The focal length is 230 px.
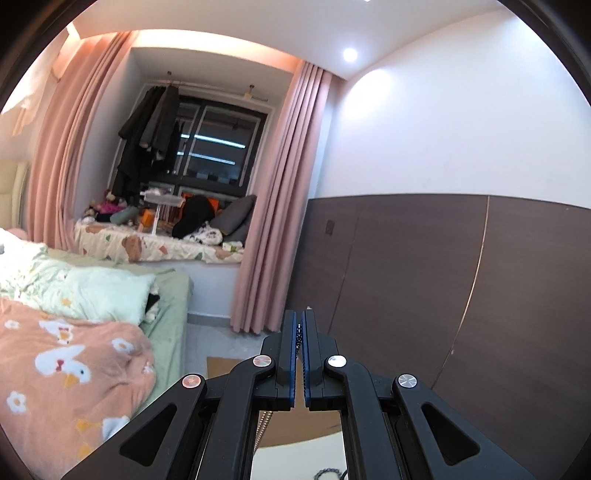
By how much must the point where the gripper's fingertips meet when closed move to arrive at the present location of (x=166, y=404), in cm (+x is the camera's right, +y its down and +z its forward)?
(-4.0, 1.0, -8.1)

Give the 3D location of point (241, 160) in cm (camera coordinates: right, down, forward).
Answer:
(-67.2, -116.1, 251.9)

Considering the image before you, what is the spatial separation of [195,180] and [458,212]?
250.2 cm

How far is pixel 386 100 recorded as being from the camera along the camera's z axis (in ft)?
3.736

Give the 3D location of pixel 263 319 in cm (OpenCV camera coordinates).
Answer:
(-26.9, 50.6, 177.0)

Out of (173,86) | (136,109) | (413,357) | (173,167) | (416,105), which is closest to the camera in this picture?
(413,357)

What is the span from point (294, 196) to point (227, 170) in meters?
1.256

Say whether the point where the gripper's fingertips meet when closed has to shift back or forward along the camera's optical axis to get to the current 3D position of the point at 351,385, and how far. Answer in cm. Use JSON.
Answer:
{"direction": "back", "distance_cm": 6.7}

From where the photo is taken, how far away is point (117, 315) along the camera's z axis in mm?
606

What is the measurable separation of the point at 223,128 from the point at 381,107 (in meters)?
1.923

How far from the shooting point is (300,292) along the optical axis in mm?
1738

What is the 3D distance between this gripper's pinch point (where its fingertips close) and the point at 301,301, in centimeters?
160.0

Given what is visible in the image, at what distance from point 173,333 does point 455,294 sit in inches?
42.20

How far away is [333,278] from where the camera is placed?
1.373 metres

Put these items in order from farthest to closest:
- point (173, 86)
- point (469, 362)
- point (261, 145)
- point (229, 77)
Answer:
1. point (261, 145)
2. point (229, 77)
3. point (173, 86)
4. point (469, 362)

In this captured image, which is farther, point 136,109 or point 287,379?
point 136,109

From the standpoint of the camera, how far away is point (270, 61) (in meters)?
1.500

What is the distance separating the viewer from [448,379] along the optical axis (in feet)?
1.909

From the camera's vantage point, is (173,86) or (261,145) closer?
(173,86)

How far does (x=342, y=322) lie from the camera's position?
1214 millimetres

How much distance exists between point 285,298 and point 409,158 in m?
1.385

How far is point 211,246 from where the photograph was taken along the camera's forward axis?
5.659 ft

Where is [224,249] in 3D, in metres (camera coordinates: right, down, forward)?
(-0.572, -0.056, 1.722)

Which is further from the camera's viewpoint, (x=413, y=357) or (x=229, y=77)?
(x=229, y=77)

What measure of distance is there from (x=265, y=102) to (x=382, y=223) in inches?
86.35

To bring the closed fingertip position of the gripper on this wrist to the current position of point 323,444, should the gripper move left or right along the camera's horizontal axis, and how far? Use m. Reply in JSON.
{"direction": "right", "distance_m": 0.065}

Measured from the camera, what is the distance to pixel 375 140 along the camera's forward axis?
1.226 metres
